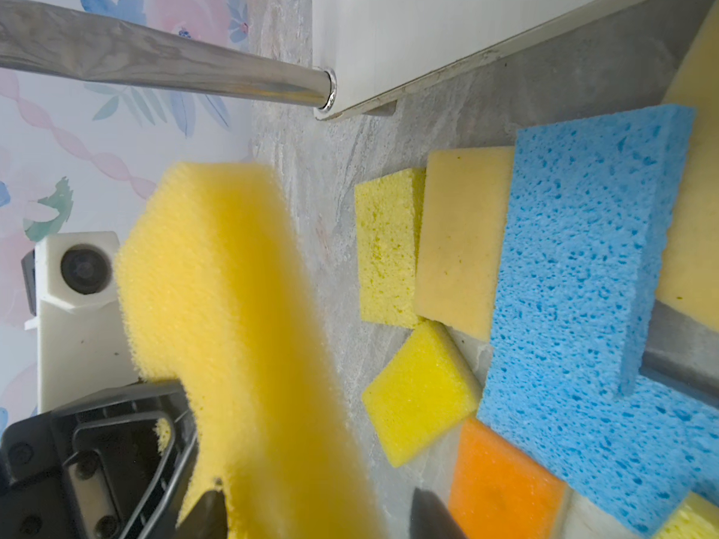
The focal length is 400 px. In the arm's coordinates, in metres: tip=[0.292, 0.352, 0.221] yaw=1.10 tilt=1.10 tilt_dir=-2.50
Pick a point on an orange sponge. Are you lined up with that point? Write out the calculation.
Orange sponge: pixel (509, 499)
Where the gripper would land if lowered vertically: (661, 385)
Offset right in the picture ≈ -0.073 m
Offset up in the picture ≈ -0.088 m
Picture right, in the arm's axes = (cos(yaw), sin(yaw)) = (cos(1.10), sin(1.10)) = (0.454, 0.891)
Picture up, in the arm's axes = (-sin(yaw), cos(yaw)) = (-0.891, 0.454)
Move = offset right × picture right + offset up × picture up = -0.073 × (0.454, 0.891) + (-0.088) × (-0.891, 0.454) = (0.045, -0.105) m
New position = tip + move = (0.292, 0.352) + (0.045, -0.105) = (0.337, 0.247) m
Distance to move = √(0.045² + (-0.105)²) = 0.114 m
Lined up (within 0.02 m)? 0.114 ≥ 0.02, so no
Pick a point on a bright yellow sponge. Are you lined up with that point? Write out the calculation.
Bright yellow sponge: pixel (389, 197)
Where the gripper would land if lowered vertically: (661, 385)
Offset right in the picture ≈ -0.186 m
Offset up in the picture ≈ 0.104 m
Picture right, in the arm's axes = (cos(yaw), sin(yaw)) = (cos(1.10), sin(1.10)) = (0.454, 0.891)
Picture up, in the arm's axes = (-sin(yaw), cos(yaw)) = (-0.891, 0.454)
Move = offset right × picture right + offset up × picture up = -0.186 × (0.454, 0.891) + 0.104 × (-0.891, 0.454) = (-0.177, -0.119) m
New position = tip + move = (0.292, 0.352) + (-0.177, -0.119) = (0.115, 0.233) m
Distance to move = √((-0.177)² + (-0.119)²) = 0.213 m
Lined up (within 0.02 m)? 0.213 ≥ 0.02, so no
